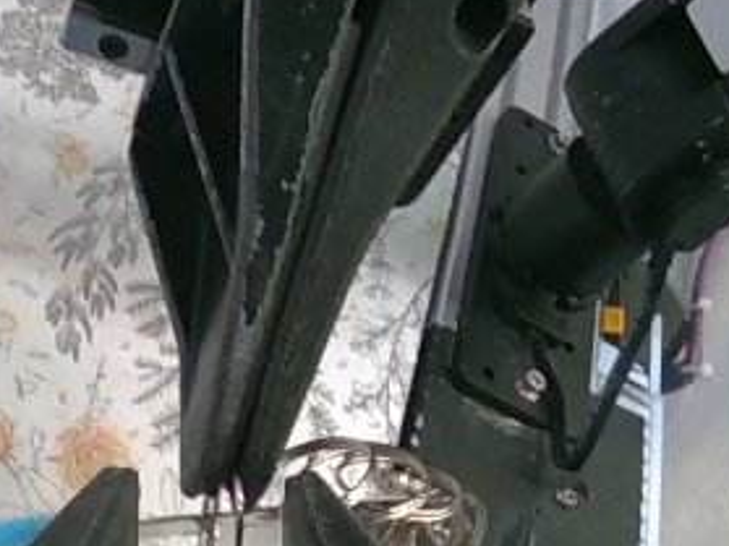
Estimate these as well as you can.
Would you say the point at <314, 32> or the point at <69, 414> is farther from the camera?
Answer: the point at <69, 414>
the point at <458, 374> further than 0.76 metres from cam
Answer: no
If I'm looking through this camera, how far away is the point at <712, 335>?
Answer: 0.579 metres
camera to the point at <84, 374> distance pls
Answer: 0.375 metres
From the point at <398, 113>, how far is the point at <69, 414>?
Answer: 0.251 metres
